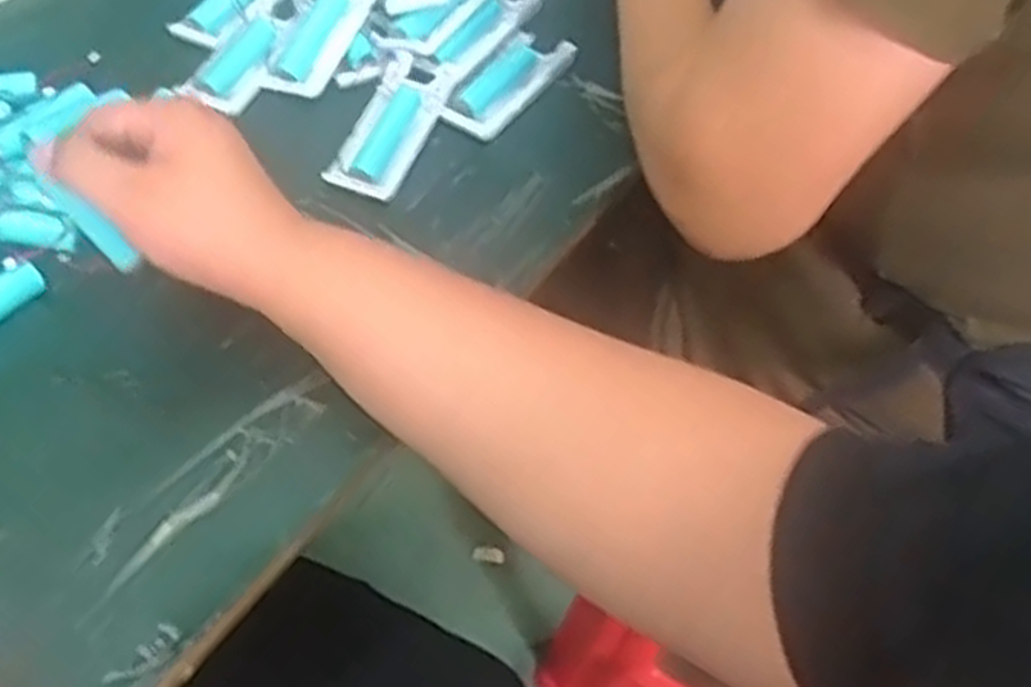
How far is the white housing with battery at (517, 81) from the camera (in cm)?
67.2
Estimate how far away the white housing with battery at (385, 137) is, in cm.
63.7
